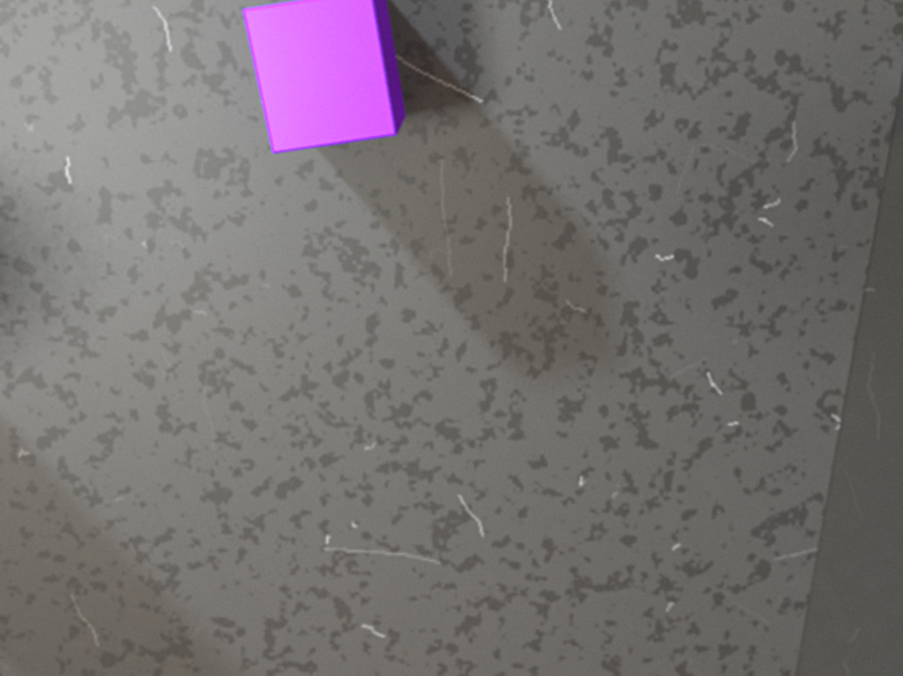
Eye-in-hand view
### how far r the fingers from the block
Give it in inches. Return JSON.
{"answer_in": 6.3}

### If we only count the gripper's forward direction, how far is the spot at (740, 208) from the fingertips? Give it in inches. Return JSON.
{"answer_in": 7.7}

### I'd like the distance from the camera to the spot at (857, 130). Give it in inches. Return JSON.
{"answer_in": 10.7}

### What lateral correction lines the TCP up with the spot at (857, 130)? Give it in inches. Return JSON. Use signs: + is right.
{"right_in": 4.2}

